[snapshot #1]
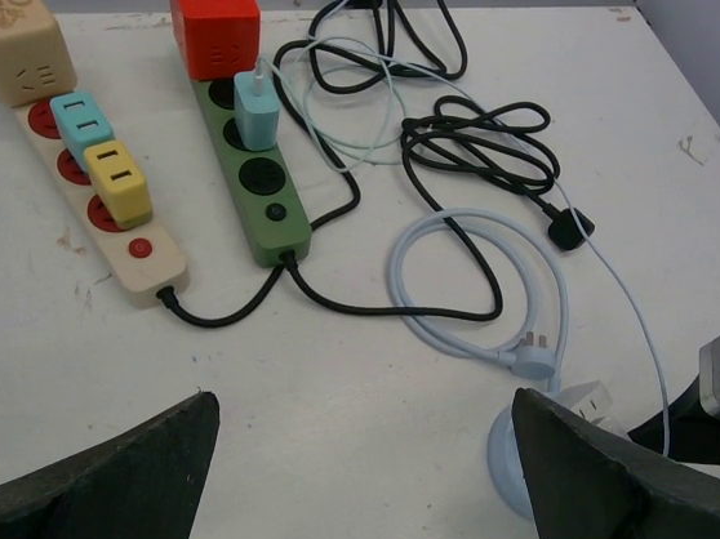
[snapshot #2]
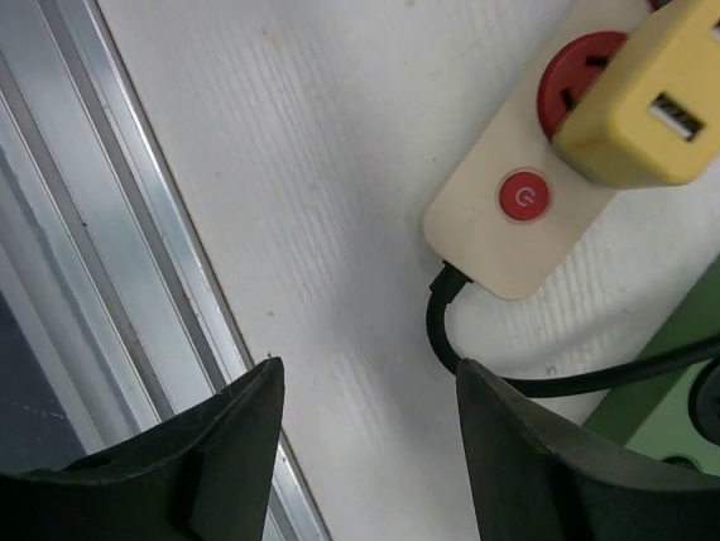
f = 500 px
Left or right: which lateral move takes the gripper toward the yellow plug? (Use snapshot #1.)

Left.

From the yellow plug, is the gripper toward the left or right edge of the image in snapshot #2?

Left.

